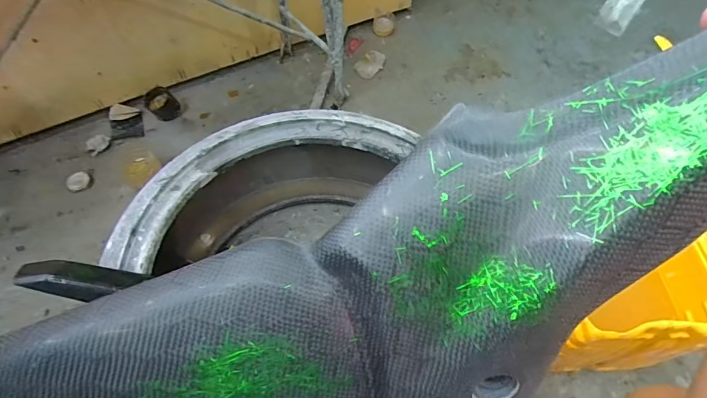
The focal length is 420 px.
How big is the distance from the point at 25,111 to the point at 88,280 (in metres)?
0.65

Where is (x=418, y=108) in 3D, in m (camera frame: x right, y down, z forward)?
(0.165, -0.231, 1.080)

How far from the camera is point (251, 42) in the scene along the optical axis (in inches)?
42.44

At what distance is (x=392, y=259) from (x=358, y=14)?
1128 millimetres

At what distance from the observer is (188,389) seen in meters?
0.20

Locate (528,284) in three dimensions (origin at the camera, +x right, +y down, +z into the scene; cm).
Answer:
(7.6, 3.7, 18.2)

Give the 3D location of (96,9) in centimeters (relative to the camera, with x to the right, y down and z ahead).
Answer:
(-52.4, -38.6, 85.7)

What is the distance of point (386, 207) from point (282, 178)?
2.290ft

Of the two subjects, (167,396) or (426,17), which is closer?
(167,396)

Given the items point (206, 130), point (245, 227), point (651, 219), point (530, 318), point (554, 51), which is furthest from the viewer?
point (554, 51)

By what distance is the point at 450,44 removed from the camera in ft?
3.97

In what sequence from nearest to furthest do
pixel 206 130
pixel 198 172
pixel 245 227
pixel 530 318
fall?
pixel 530 318 → pixel 198 172 → pixel 245 227 → pixel 206 130

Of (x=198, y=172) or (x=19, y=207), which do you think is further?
(x=19, y=207)

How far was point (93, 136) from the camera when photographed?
3.163 ft

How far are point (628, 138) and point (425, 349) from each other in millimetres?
127

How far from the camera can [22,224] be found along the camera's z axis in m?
0.87

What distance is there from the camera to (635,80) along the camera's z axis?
0.17m

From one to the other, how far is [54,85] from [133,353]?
96.8cm

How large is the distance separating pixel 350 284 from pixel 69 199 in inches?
35.86

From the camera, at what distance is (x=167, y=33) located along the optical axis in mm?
935

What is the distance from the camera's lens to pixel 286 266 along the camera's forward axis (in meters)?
0.20

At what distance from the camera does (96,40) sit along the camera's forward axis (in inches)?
35.66

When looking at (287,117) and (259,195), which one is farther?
(259,195)
